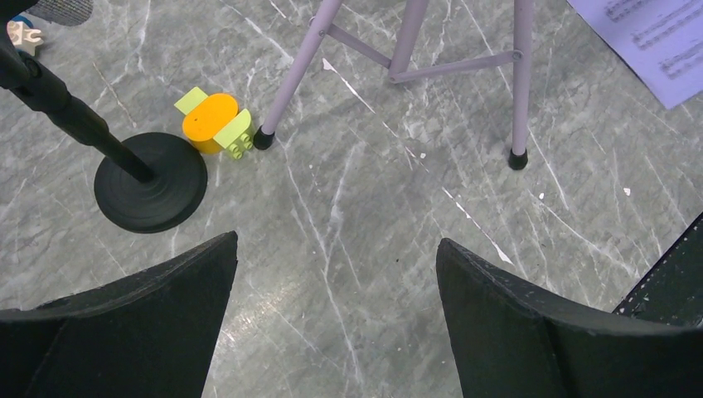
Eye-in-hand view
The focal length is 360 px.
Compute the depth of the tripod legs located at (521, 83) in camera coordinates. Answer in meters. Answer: 0.313 meters.
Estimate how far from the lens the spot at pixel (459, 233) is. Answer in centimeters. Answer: 38.5 centimeters.
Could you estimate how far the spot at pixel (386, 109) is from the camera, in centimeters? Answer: 42.6 centimeters.
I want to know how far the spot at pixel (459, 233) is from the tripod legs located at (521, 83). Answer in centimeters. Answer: 16.0 centimeters.
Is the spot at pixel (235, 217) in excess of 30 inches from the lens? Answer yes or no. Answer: No.
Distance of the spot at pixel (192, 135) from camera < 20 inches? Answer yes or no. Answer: Yes.
